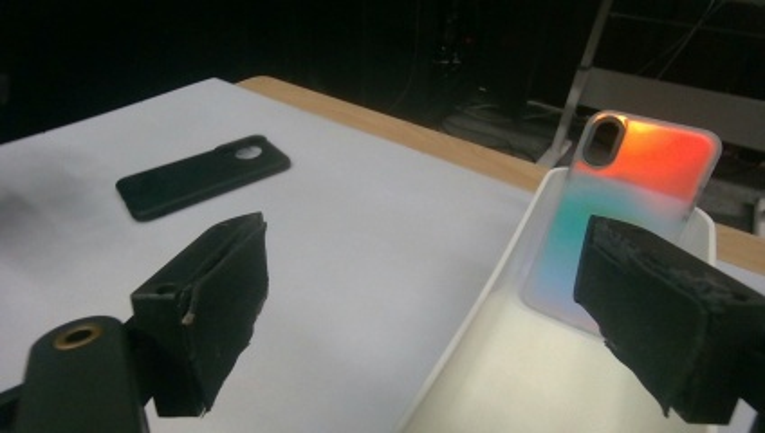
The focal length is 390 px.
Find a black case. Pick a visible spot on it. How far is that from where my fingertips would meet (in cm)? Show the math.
Where the fingertips would meet: pixel (412, 238), depth ≈ 11.2 cm
Black case: pixel (202, 177), depth ≈ 40.0 cm
Ahead = object depth − fingertip depth = 40.0 − 11.2 = 28.8 cm
Right of the fingertips ≈ -19.1 cm
Down from the fingertips ≈ -4.5 cm
Straight-line distance = √(ahead² + right² + down²) = √(28.8² + (-19.1)² + (-4.5)²) = 34.8 cm
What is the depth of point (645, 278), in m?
0.073
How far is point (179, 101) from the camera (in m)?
0.567
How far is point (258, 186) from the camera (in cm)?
40.7
